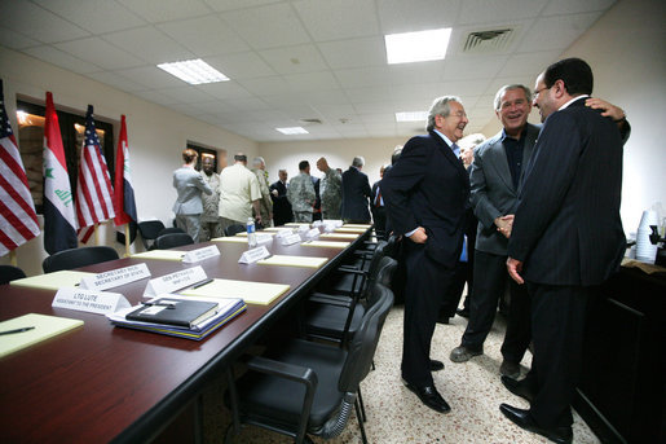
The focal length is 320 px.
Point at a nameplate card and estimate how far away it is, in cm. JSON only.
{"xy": [89, 300], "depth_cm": 112.1}
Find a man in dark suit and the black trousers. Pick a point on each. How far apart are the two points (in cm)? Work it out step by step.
Man in dark suit: pixel (428, 233), depth ≈ 162.2 cm
Black trousers: pixel (420, 311), depth ≈ 165.7 cm
Difference across the image ≈ 40.3 cm
Depth difference = 165.7 - 162.2 = 3.5 cm
Straight-line distance = sqrt(difference across the image^2 + depth difference^2) = sqrt(40.3^2 + 3.5^2) = 40.5 cm
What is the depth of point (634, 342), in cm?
134.2
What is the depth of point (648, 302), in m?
1.308
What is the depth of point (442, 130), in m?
1.714
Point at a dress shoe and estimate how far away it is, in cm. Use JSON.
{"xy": [429, 398], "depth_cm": 166.7}
